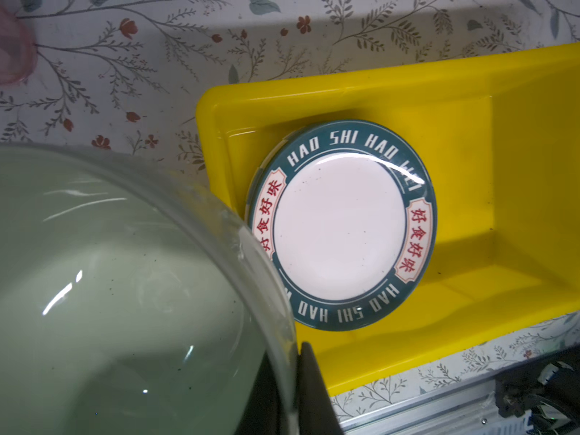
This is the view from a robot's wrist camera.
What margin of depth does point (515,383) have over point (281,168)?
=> Roughly 163 millimetres.
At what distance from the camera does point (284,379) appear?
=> Roughly 71 millimetres.
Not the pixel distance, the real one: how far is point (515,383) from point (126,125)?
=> Roughly 632 millimetres.
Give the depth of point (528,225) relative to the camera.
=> Roughly 301 millimetres.
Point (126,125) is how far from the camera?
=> Roughly 238 millimetres.
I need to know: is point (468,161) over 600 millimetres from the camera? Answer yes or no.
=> No.
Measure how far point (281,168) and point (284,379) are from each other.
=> Roughly 179 millimetres.
